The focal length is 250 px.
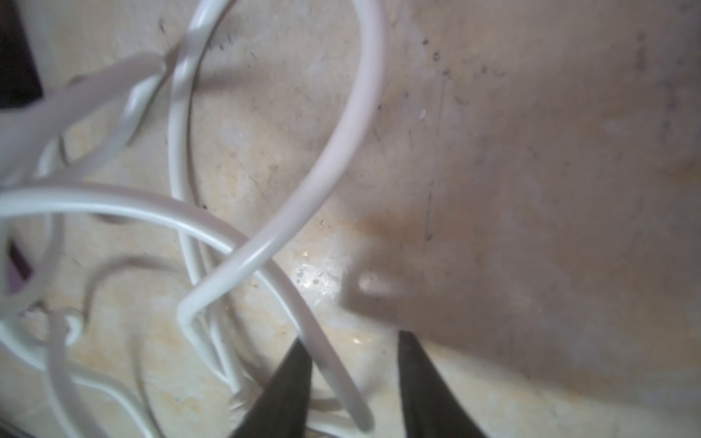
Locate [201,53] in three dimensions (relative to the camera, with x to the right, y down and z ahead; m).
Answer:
(-0.066, -0.066, 0.107)

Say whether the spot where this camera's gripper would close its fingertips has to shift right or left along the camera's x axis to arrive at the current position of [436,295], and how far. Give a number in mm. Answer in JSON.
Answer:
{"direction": "right", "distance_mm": 33}

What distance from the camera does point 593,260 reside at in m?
0.081

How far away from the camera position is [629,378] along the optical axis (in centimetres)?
8.5

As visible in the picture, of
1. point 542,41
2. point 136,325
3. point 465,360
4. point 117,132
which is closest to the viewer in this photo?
point 542,41

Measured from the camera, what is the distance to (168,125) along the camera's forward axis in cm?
12.0

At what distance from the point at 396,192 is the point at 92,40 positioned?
17.0 centimetres

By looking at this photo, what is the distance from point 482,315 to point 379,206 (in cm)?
5.6

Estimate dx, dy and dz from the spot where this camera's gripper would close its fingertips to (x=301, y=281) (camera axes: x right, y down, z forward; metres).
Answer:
(-0.026, -0.021, 0.023)

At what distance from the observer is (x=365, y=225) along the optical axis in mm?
102

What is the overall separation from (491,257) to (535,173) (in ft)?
0.099

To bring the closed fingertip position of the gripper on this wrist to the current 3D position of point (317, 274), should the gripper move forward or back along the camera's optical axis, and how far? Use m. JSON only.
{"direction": "forward", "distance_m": 0.019}

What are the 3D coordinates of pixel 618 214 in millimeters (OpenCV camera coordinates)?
(82, 0, 76)

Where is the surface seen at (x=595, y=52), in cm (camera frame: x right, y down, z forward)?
(6.9, -4.3, 7.0)

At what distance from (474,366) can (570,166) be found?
7.8 cm

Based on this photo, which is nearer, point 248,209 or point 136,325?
point 248,209

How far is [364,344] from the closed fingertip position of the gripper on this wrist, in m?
0.021

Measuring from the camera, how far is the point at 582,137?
0.075 m

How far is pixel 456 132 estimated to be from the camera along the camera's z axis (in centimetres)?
8.5

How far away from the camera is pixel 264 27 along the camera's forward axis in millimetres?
96

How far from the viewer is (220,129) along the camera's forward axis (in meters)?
0.113

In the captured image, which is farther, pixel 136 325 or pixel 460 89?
pixel 136 325

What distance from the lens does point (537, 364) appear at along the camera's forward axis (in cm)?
9.3

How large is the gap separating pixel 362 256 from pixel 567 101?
0.084m

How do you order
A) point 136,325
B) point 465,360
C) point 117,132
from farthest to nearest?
point 136,325
point 117,132
point 465,360

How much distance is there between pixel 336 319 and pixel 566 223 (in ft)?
0.317
